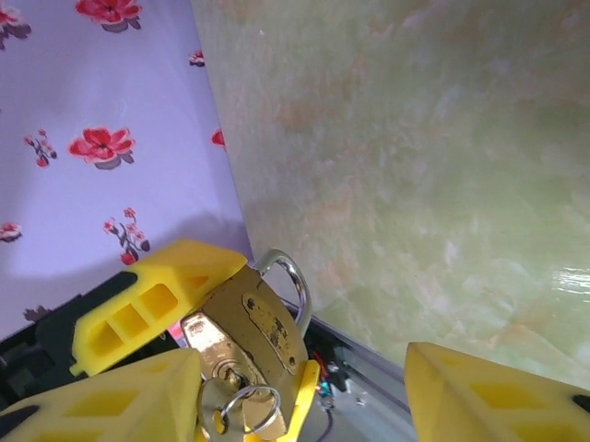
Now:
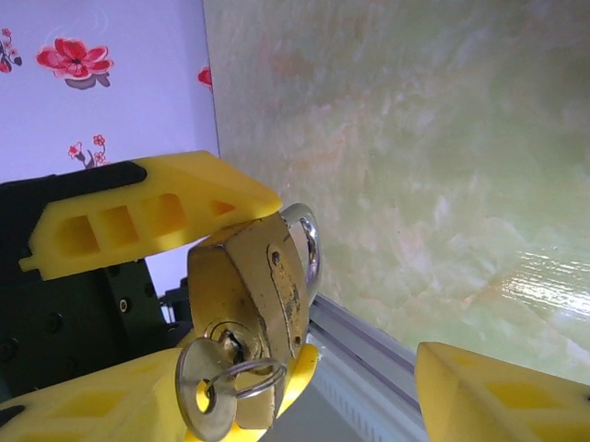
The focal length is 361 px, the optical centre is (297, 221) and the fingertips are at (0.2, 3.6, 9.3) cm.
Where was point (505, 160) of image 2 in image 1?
[500, 203]
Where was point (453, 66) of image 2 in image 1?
[435, 120]
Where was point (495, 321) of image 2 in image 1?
[523, 361]
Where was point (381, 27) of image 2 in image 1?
[365, 89]
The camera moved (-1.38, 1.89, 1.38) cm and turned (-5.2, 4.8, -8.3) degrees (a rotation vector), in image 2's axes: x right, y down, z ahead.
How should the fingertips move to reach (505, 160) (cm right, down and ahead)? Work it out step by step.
Match in image 1: (500, 203)
Lens distortion: small
With the camera's turn undone = (500, 203) rotated by (5.2, -4.8, 8.3) degrees = (466, 198)
Disparity in x = 466 − 505 = -39 px
Pixels from centre = 466 − 297 = 169 px
Depth = (focal length × move right − pixels from centre × move ahead) / disparity = (361 × (-1.38) − 169 × 1.38) / (-39) = (-498.18 − 233.22) / (-39) = -731.4 / (-39) = 18.8 cm
Right of the camera = (x − centre x) × depth / focal length = (505 − 297) × 18.8 / 361 = 10.8 cm
Down from the camera = (y − centre y) × depth / focal length = (160 − 221) × 18.8 / 361 = -3.2 cm
Offset = (right, down, depth) − fingertips = (10.8, -3.2, 18.8) − (0.2, 3.6, 9.3) = (10.6, -6.8, 9.5) cm
Is that point where the fingertips would close? no
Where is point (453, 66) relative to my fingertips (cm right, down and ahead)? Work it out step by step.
Match in image 1: (435, 120)
Lens distortion: small
With the camera's turn undone = (435, 120) rotated by (5.2, -4.8, 8.3) degrees = (420, 106)
Disparity in y = 106 − 66 = 40 px
Pixels from centre = 106 − 221 = -115 px
Depth = (focal length × move down − pixels from centre × move ahead) / disparity = (361 × 1.89 − (-115) × 1.38) / 40 = (682.29 − (-158.7)) / 40 = 840.99 / 40 = 21.0 cm
Right of the camera ≈ 9.2 cm
Down from the camera ≈ -9.1 cm
Offset = (right, down, depth) − fingertips = (9.2, -9.1, 21.0) − (0.2, 3.6, 9.3) = (9.0, -12.7, 11.7) cm
Is that point where the fingertips would close? no
